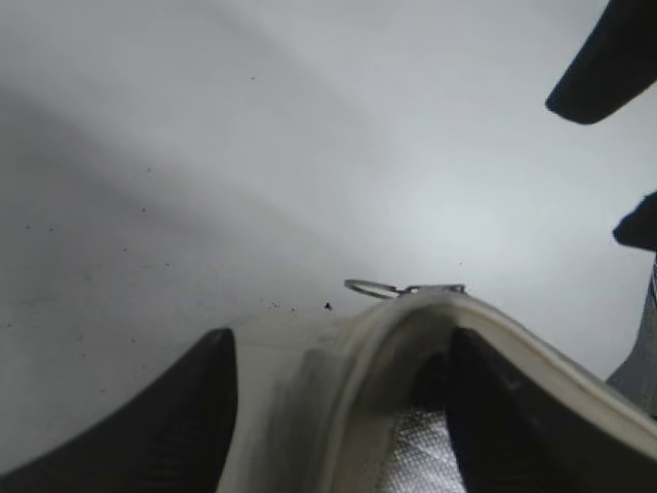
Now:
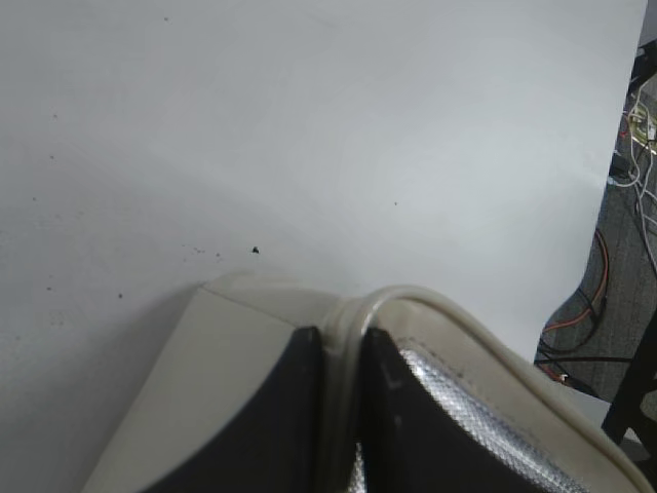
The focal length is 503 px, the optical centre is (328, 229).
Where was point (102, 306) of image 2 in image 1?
hidden
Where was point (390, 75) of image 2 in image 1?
[458, 134]
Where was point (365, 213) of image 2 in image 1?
[432, 271]
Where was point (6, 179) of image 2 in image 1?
[96, 229]
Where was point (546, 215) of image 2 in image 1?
[601, 278]
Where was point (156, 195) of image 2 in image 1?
[236, 248]
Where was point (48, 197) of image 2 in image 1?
[135, 248]
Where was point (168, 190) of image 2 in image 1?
[248, 244]
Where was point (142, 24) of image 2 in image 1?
[230, 78]
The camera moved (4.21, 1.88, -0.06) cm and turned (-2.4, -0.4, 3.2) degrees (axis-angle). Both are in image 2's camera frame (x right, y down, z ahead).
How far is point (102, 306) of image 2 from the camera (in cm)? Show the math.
Same point in image 1: hidden, so can't triangulate
Estimated depth ≈ 23.8 cm
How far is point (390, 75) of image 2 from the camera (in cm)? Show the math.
Same point in image 1: (458, 134)
Lens distortion: small
Corrected for the turn = (458, 134) rotated by (2.4, 0.4, -3.2) degrees = (457, 104)
Shift in x = 457 − 390 = 67 px
Pixels from centre = 457 − 328 = 129 px
Depth = (focal length × move right − pixels from centre × move ahead) ÷ shift = (503 × 4.21 − 129 × (-0.06)) ÷ 67 = (2117.63 − (-7.74)) ÷ 67 = 2125.37 ÷ 67 = 31.7 cm
